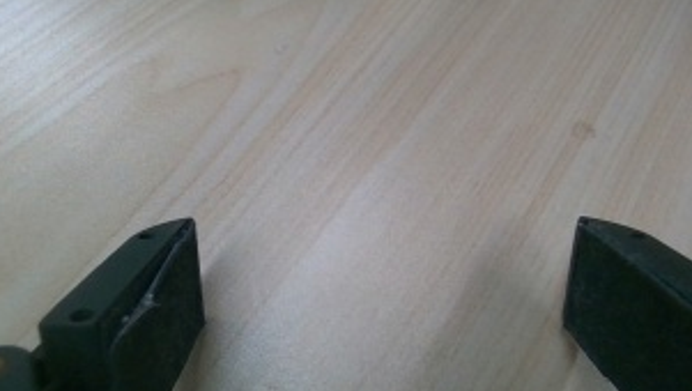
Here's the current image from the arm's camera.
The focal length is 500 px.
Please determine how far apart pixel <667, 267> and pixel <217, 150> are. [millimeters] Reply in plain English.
About 99 mm.
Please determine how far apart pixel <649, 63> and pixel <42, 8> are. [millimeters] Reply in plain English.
About 185 mm.
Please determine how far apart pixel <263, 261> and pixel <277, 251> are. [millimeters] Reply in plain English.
About 4 mm.
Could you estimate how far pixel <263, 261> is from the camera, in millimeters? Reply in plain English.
Roughly 112 mm.
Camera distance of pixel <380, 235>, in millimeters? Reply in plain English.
Estimated at 118 mm.
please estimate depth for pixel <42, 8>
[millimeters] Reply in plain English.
150 mm from the camera.
